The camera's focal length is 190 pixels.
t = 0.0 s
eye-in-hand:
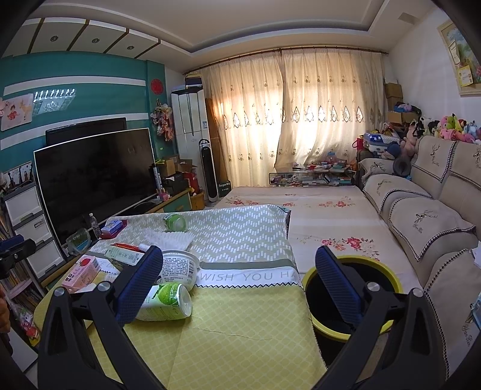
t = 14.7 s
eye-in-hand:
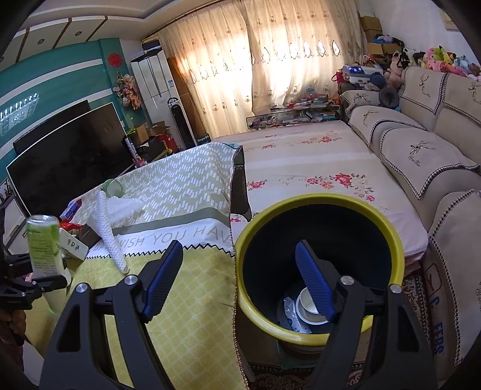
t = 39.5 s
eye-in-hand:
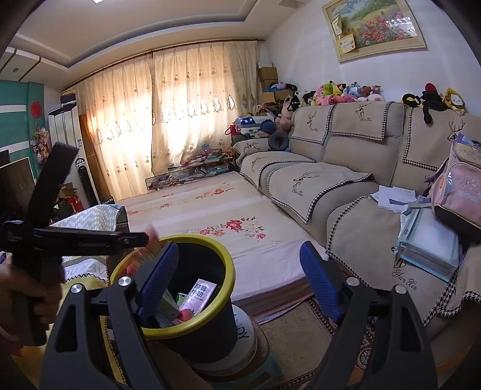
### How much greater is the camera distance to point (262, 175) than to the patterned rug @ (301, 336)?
0.91 meters

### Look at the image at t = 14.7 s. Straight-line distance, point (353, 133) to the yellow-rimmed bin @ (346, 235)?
1.77 meters

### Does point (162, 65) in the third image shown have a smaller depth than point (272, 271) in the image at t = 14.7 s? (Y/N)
N

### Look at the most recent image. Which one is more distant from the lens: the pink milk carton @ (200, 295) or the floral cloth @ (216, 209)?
The floral cloth

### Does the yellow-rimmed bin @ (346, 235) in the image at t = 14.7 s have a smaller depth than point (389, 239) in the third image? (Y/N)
Y

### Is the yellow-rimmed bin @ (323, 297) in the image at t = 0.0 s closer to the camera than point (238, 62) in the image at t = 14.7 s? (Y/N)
Y

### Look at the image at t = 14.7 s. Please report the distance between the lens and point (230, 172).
0.41 meters

